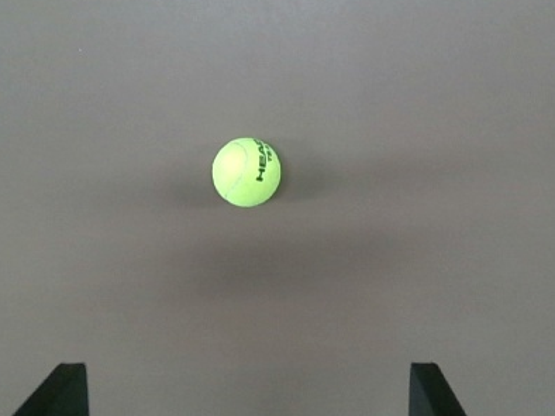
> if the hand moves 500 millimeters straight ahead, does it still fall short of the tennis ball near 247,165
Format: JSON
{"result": false}
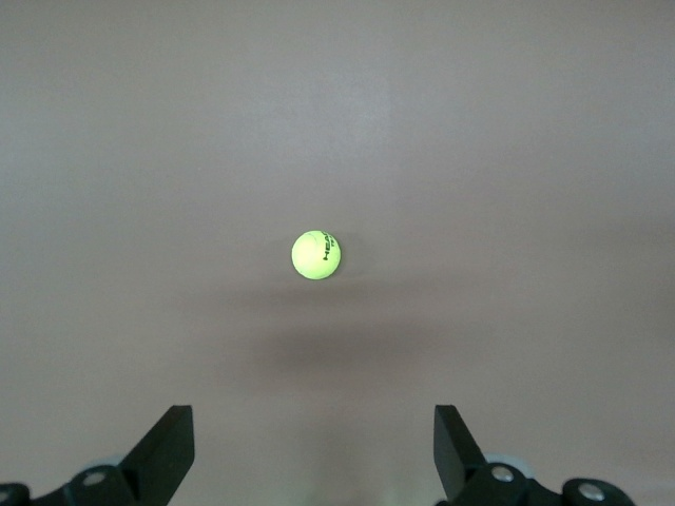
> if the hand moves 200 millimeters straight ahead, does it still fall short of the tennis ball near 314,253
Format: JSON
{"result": true}
